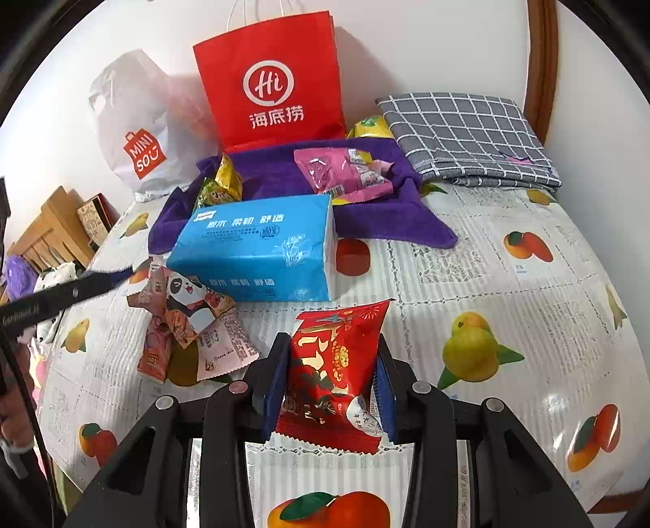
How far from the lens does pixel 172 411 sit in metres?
0.058

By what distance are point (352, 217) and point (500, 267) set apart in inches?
6.66

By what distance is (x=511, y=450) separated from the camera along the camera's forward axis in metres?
0.045

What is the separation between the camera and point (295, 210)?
0.214 m

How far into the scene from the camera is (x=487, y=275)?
21.7cm

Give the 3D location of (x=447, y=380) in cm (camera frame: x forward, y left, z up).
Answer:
(16.1, -8.7, -7.8)

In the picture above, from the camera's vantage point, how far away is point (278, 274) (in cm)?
19.7

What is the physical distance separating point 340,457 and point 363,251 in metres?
0.191

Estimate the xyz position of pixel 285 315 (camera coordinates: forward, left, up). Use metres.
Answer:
(0.217, 0.040, -0.034)

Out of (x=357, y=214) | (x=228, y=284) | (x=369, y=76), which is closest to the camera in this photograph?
(x=228, y=284)

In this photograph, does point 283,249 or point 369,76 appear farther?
point 369,76

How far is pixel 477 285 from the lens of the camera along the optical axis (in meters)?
0.211

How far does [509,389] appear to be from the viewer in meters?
0.145

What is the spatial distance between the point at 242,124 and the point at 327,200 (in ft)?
0.933

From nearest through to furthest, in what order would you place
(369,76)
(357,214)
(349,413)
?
(349,413), (357,214), (369,76)

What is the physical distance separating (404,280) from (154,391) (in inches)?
10.19

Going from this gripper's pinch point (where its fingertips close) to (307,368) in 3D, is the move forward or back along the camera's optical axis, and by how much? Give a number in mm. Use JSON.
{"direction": "back", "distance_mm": 35}

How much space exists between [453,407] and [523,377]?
0.153 metres

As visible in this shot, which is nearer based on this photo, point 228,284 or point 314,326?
point 314,326

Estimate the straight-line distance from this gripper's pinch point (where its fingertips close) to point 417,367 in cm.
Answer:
8.5

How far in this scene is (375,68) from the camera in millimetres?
360

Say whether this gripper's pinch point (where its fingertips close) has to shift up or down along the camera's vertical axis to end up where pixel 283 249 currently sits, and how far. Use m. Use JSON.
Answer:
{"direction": "up", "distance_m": 0.057}

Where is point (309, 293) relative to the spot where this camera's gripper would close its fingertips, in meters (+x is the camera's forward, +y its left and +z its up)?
(0.083, 0.019, 0.022)

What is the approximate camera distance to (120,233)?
0.362 meters

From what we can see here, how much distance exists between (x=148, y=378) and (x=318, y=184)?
0.288 m

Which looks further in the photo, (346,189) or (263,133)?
(263,133)

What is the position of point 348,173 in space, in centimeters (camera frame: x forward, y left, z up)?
(26.7, -2.0, 11.7)
